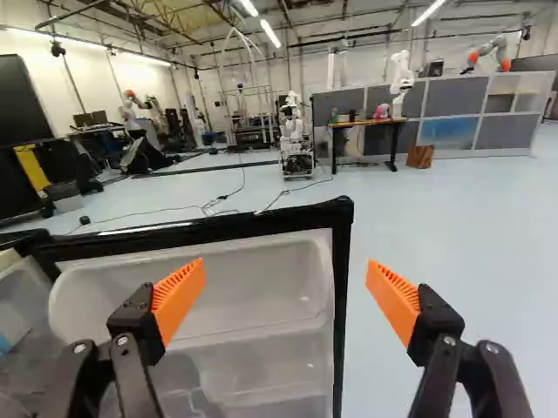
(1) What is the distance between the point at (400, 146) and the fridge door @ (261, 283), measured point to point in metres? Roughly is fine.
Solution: 4.0
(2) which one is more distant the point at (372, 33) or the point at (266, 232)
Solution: point at (372, 33)
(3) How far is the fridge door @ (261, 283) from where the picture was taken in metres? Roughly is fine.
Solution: 0.3
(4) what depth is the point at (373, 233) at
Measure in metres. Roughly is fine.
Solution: 1.7
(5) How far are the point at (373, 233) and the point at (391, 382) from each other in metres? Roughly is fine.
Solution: 1.1
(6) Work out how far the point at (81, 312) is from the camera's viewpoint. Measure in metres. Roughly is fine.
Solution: 0.3
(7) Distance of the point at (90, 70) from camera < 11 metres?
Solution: yes
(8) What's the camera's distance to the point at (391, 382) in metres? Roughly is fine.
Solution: 0.8
